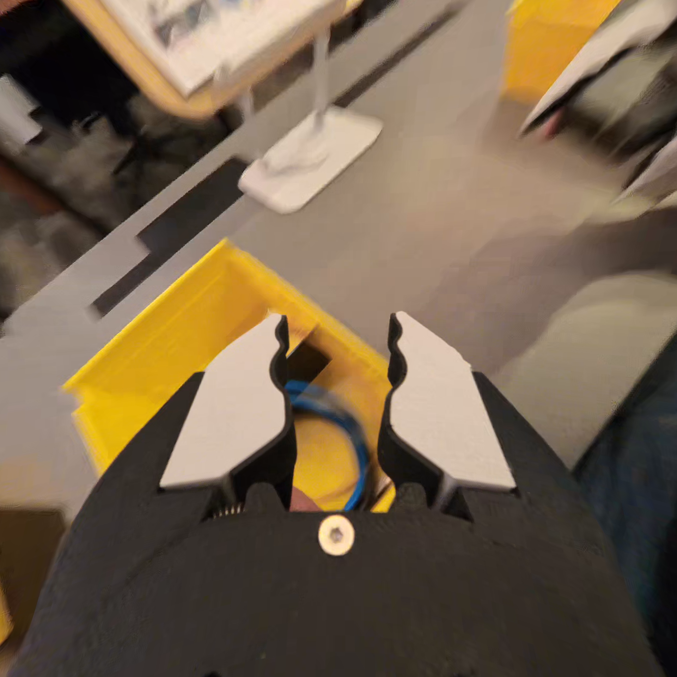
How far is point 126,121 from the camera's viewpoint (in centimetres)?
162.7

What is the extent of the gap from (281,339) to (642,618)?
0.300 meters

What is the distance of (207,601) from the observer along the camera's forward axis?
0.042 m

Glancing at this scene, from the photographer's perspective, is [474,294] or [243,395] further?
[474,294]

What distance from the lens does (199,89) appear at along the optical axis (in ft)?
1.041

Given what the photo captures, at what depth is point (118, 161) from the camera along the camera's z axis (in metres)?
2.150

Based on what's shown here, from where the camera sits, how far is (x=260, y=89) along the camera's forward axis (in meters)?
2.146

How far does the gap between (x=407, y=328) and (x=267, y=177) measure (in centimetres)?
50.2

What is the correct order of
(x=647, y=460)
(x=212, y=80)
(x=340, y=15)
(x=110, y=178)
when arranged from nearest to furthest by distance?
1. (x=647, y=460)
2. (x=212, y=80)
3. (x=340, y=15)
4. (x=110, y=178)

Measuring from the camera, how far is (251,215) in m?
0.473

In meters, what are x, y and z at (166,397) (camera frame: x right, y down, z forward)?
(-0.215, 0.074, 0.356)

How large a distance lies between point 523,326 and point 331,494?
0.848 feet

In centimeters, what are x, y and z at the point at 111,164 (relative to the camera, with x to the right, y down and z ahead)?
(-172.7, -132.5, 215.8)

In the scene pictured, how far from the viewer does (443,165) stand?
418mm

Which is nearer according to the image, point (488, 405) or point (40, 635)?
point (40, 635)

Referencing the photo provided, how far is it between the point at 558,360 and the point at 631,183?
0.156m

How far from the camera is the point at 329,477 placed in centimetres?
27.9
